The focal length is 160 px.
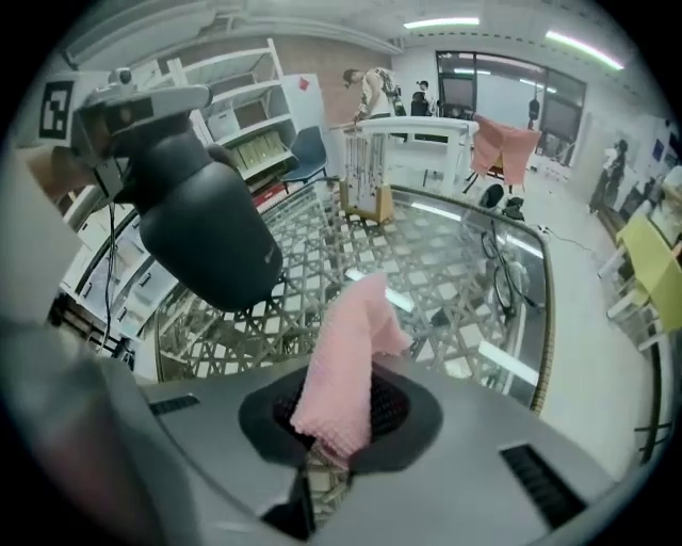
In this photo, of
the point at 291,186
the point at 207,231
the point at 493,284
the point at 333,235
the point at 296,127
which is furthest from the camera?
the point at 291,186

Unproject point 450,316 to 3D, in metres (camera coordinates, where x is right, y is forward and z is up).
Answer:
(0.123, 0.166, -0.049)

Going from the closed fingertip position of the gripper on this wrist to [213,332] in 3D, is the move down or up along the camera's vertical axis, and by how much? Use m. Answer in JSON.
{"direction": "down", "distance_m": 0.040}

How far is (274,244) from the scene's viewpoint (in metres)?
0.220

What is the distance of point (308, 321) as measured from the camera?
19.6 cm

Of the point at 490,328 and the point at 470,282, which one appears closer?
the point at 490,328

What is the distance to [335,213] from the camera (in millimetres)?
343

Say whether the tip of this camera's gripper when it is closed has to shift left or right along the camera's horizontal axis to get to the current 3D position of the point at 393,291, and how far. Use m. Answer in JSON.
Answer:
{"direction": "right", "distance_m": 0.069}

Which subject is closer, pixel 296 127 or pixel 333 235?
pixel 333 235

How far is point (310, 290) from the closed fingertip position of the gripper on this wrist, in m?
0.129

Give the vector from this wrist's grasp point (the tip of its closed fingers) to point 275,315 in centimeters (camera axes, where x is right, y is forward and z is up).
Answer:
(-9.0, 10.3, -0.4)

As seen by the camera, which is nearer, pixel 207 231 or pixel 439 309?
pixel 207 231

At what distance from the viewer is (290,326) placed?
19.5cm

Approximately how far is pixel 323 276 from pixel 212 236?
152mm

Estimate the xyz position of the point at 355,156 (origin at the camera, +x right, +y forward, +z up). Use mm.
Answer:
(18, 241, 204)

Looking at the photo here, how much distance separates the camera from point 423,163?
0.715m

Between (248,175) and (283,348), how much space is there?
6.267ft

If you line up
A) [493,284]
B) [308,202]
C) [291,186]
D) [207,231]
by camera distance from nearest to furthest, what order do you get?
[207,231] → [493,284] → [308,202] → [291,186]

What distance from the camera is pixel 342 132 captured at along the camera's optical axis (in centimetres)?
200.3

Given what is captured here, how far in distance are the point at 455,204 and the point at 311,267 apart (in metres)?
0.318

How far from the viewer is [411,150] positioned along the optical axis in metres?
0.827

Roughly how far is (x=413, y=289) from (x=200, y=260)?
0.832ft

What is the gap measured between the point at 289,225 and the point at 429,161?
82.5 centimetres

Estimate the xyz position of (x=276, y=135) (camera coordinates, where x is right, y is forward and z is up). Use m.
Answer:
(-0.823, 1.495, 1.666)

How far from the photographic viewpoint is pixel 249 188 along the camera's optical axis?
1833 millimetres

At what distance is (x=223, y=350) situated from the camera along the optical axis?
0.607ft

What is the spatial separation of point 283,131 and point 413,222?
226.3 centimetres
